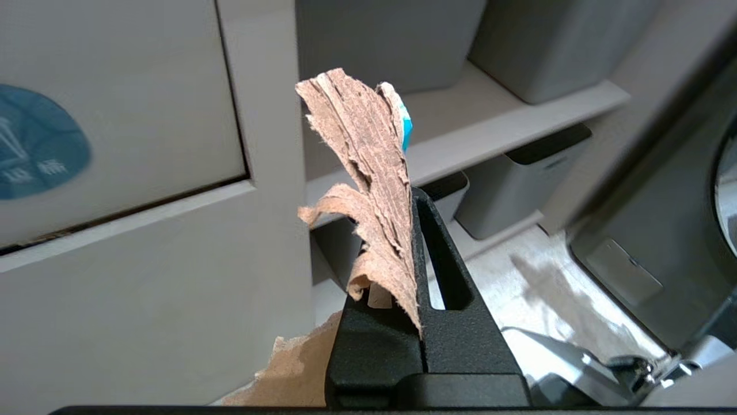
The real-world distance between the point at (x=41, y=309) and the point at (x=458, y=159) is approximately 550 millimetres.
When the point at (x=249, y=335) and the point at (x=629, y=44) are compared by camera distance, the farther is the point at (x=629, y=44).
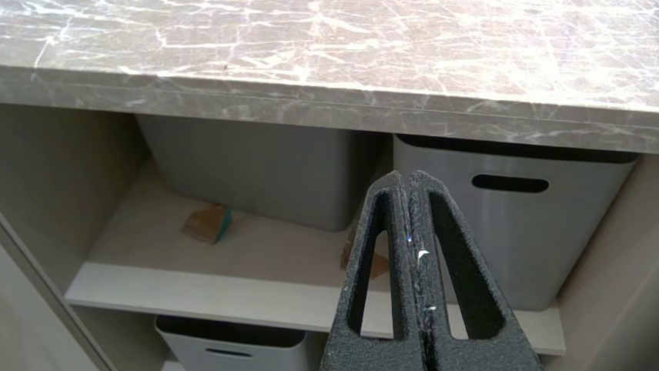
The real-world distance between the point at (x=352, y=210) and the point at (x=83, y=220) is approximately 406 millimetres.
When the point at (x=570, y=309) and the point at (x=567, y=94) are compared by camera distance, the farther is the point at (x=570, y=309).
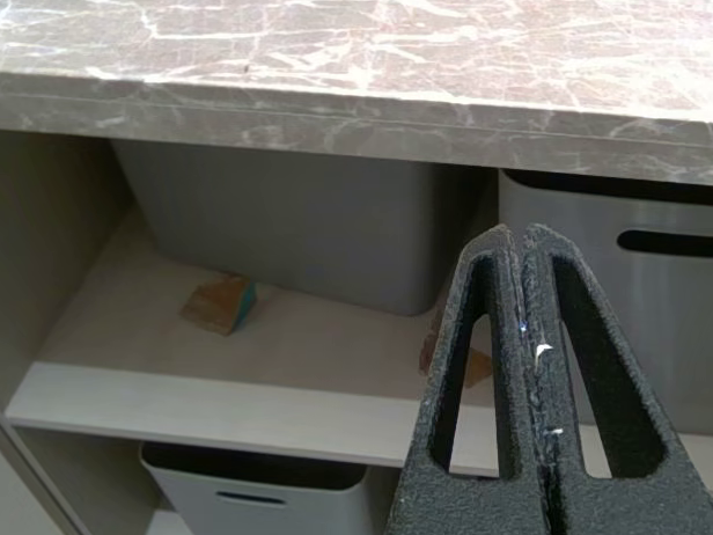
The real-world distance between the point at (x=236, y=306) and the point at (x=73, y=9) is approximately 439 millimetres.
